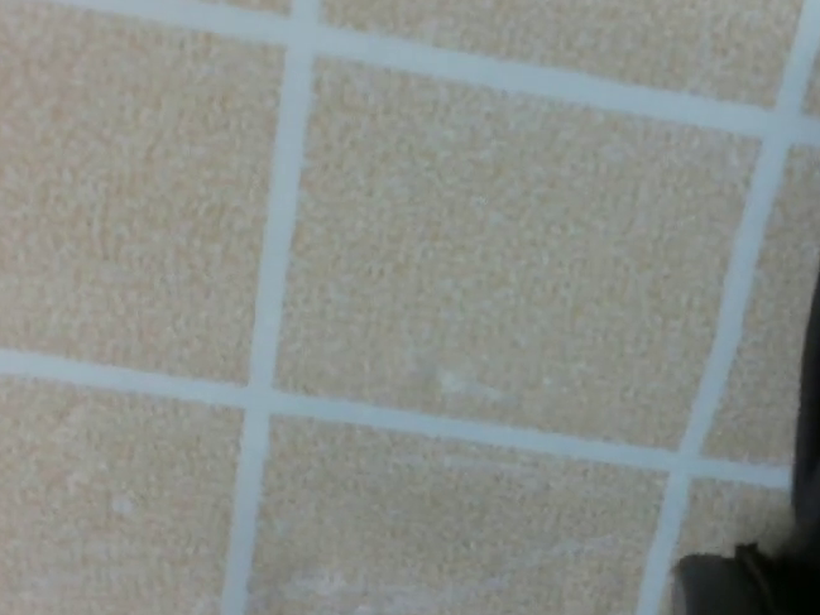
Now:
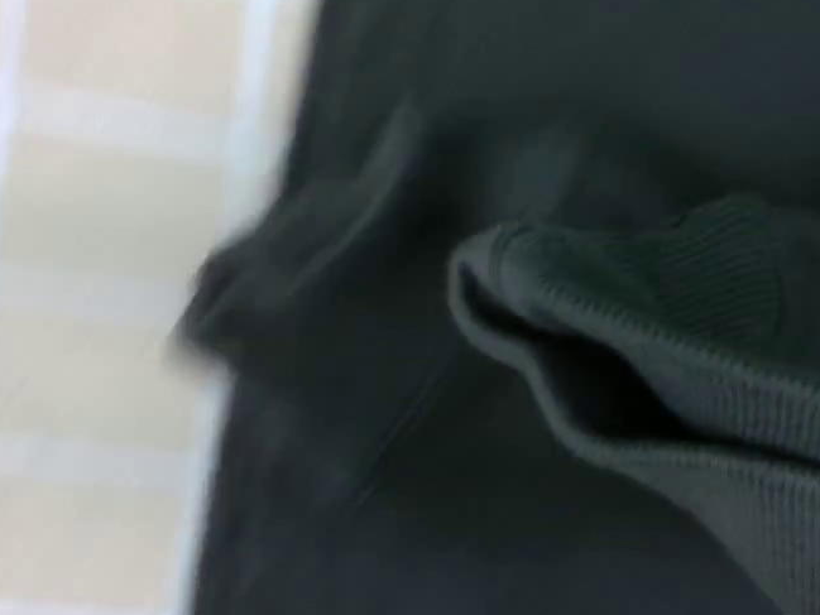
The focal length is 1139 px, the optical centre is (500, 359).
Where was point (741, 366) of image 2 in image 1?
moved
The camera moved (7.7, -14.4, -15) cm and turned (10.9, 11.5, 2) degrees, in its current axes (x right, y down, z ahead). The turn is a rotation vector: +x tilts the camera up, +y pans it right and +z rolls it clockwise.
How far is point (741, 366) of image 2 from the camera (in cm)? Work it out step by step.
Same point in image 1: it moved, so can't triangulate
Estimated depth ≈ 11.4 cm
